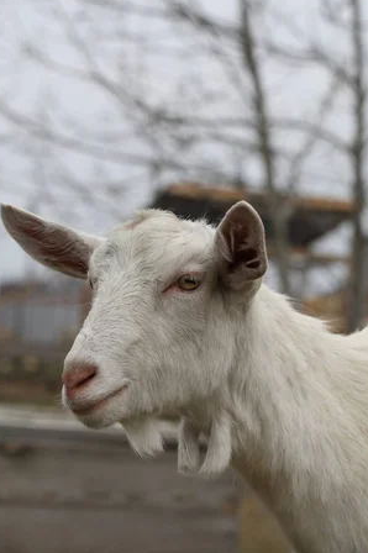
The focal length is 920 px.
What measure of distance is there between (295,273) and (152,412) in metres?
4.56

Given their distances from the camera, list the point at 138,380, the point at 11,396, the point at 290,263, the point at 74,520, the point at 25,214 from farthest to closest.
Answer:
the point at 11,396, the point at 290,263, the point at 74,520, the point at 25,214, the point at 138,380

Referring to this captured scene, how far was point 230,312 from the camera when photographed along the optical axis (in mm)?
2793

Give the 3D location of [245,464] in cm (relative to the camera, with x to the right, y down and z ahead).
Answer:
(19, 59, 287)

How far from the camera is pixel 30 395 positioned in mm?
15025

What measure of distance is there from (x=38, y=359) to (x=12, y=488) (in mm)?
11791

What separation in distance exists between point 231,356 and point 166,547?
2911 mm

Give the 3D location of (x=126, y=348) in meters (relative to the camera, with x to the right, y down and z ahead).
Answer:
(-0.16, 0.20, 2.56)

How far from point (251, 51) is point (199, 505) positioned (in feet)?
10.1

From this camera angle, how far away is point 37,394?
15.3 meters

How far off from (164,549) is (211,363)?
2.96m

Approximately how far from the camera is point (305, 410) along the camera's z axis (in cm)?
287

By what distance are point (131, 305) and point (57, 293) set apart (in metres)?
17.0

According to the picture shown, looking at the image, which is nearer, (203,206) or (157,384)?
(157,384)

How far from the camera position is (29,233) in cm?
317

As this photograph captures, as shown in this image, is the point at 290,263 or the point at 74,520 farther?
the point at 290,263

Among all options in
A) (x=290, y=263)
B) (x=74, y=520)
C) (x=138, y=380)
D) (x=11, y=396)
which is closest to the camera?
(x=138, y=380)

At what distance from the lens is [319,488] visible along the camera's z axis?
9.18ft

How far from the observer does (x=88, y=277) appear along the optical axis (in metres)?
2.95

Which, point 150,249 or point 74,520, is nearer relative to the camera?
point 150,249

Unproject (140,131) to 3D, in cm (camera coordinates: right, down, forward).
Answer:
(-32, -105, 665)

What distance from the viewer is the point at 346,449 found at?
2.87 meters

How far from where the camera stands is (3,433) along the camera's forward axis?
207 inches
